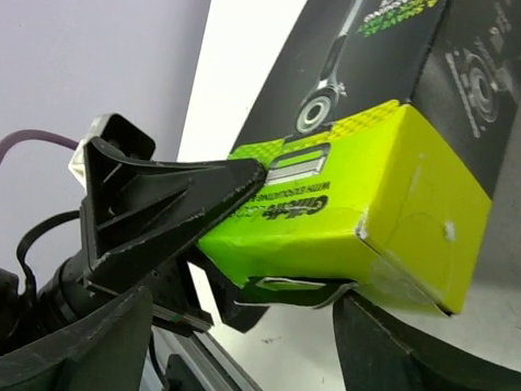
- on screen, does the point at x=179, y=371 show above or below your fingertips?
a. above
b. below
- b
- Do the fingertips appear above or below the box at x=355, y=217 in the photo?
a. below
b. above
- a
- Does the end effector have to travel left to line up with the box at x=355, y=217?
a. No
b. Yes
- a
